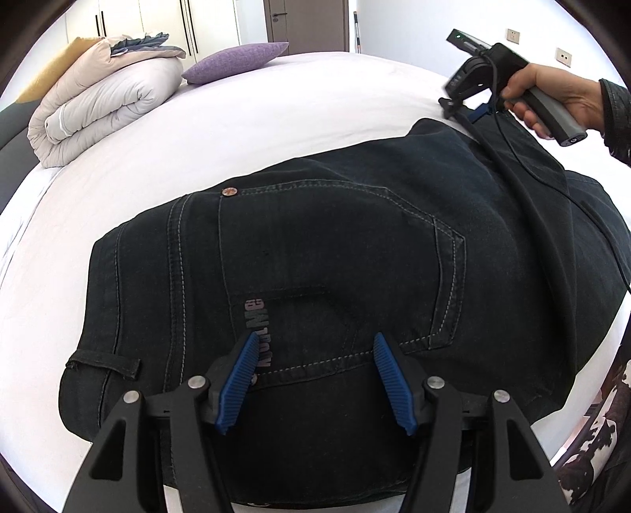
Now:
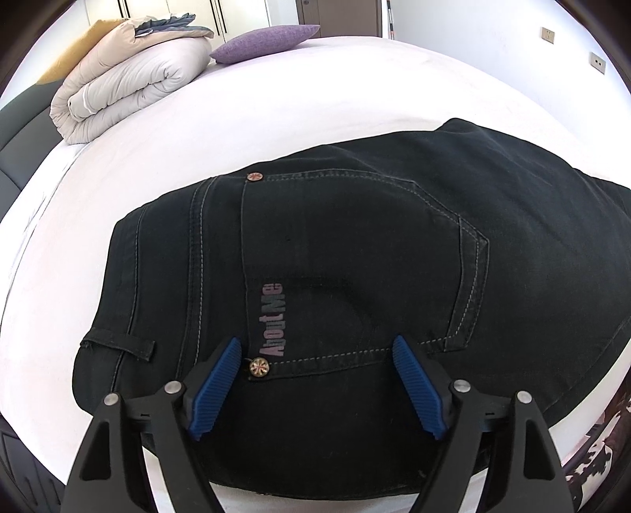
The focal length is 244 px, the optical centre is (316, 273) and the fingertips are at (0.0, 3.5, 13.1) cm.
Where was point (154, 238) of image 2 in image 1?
[133, 256]
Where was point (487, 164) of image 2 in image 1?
[459, 158]
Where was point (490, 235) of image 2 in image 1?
[465, 231]
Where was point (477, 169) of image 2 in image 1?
[450, 163]
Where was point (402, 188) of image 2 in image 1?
[375, 194]
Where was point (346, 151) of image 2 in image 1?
[318, 162]
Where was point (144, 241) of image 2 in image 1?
[124, 260]
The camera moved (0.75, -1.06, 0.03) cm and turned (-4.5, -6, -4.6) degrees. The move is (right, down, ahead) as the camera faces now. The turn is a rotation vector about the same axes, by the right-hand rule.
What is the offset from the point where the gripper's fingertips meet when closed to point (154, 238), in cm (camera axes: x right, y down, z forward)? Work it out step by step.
Same point in image 1: (133, 256)
Lens distortion: too large to triangulate
Depth by eye ≈ 15.6 cm
Right of the camera ≈ -12.6 cm
Down from the camera ≈ -2.7 cm
Offset = (right, down, depth) - fingertips = (-12.6, -2.7, 15.6) - (0.0, 3.5, 13.1) = (-12.6, -6.2, 2.5) cm
Between the fingers? no
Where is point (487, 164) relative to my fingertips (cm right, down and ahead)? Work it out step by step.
Same point in image 1: (459, 158)
Lens distortion: too large to triangulate
Depth by eye ≈ 17.1 cm
Right of the camera ≈ 16.1 cm
Down from the camera ≈ -10.3 cm
Offset = (right, down, depth) - fingertips = (16.1, -10.3, 17.1) - (0.0, 3.5, 13.1) = (16.1, -13.8, 4.0) cm
Between the fingers? no
